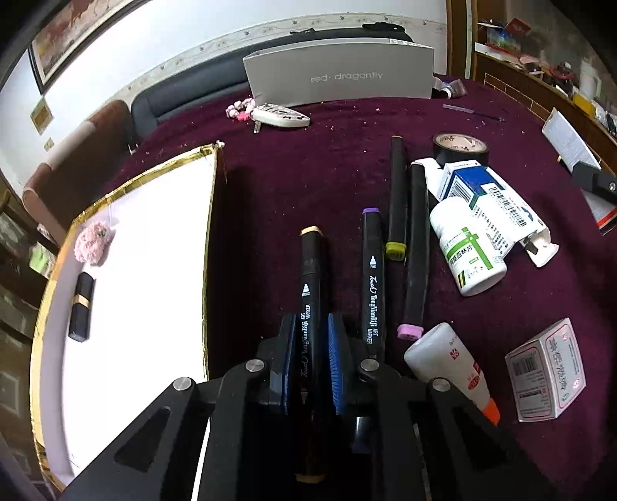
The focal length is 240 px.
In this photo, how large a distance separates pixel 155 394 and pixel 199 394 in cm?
9.0

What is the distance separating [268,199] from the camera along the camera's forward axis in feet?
0.641

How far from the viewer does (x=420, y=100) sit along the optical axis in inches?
11.35

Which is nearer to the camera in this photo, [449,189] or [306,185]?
[449,189]

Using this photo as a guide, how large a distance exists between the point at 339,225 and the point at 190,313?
0.121 meters

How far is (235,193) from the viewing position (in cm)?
20.9

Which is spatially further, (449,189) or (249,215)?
(249,215)

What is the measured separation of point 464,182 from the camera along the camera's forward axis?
0.429ft

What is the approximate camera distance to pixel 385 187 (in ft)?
0.599

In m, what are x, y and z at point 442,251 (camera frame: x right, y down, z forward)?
(0.083, -0.006, 0.132)

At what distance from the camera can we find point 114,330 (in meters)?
0.142

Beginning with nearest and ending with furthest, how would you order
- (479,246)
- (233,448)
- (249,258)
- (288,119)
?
(233,448), (479,246), (249,258), (288,119)

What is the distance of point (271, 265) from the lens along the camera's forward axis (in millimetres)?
157

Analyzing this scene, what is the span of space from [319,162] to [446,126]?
0.631 feet

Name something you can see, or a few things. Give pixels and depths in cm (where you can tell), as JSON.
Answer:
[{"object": "black tape roll", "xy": [460, 148], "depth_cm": 16.3}, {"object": "maroon velvet tabletop", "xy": [309, 162], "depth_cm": 21.7}, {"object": "beige cap", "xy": [312, 249], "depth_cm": 14.3}, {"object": "pink fluffy pom-pom", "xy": [93, 244]}, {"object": "gold band", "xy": [80, 299]}, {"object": "green cross label", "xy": [465, 247], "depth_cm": 11.2}]

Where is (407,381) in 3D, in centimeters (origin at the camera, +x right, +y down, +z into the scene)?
(3.3, 4.1, 6.8)

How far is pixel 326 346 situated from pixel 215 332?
0.060 meters

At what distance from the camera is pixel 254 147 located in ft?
0.835
